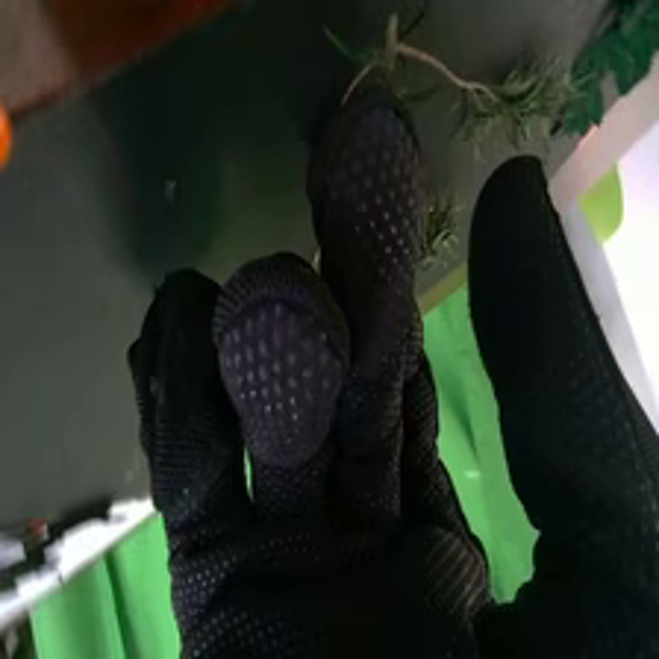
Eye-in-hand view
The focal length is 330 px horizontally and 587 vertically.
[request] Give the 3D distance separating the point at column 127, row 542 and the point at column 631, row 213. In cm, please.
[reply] 296.4 centimetres
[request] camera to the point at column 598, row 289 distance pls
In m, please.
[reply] 2.237 metres
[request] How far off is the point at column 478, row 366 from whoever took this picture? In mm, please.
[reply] 1303 millimetres
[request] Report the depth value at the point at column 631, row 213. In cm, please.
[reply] 213.3 centimetres
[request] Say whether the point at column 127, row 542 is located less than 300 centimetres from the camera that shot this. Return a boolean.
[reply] true
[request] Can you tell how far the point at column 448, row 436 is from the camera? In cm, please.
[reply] 128.1 centimetres
